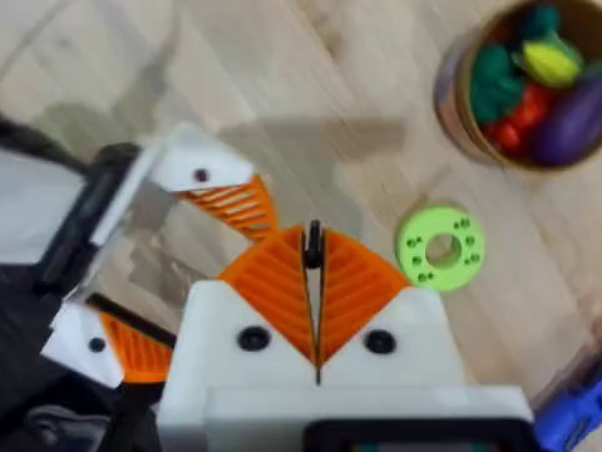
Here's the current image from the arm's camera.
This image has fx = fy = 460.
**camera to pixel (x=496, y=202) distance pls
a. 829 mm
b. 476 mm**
b

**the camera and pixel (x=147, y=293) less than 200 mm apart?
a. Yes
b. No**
b

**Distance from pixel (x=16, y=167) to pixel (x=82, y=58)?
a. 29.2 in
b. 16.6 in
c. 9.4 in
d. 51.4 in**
c

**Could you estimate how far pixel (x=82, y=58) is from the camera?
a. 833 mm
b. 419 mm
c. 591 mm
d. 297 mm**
b

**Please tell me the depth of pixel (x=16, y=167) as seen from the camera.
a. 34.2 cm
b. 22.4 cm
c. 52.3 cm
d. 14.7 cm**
b

